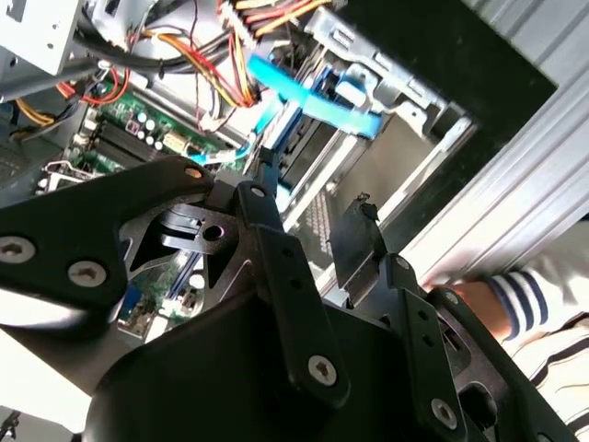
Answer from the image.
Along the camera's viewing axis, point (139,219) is 8.4 cm out.
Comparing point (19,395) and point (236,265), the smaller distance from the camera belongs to point (19,395).
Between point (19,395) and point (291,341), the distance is 4.8 cm.
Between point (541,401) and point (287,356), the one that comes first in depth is point (287,356).
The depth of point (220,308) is 7.6 cm.
